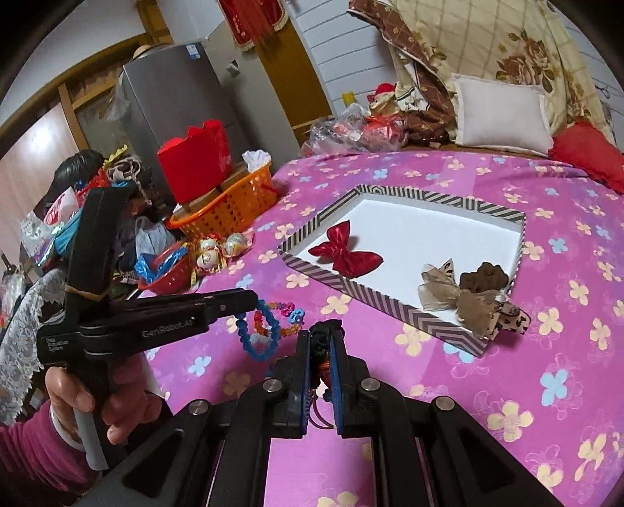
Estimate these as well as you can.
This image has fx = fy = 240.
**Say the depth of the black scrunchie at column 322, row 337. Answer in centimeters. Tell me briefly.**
About 12.6 cm from the camera.

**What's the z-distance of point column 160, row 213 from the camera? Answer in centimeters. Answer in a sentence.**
I'd estimate 113.7 cm.

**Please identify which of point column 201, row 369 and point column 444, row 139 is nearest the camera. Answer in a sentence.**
That would be point column 201, row 369.

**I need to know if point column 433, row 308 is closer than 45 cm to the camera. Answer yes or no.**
yes

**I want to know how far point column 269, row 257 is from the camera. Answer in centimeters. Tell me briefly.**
45.2 cm from the camera.

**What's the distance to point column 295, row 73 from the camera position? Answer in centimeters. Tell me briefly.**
101.7 cm.

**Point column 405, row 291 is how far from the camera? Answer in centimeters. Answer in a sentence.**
That's 27.4 cm.

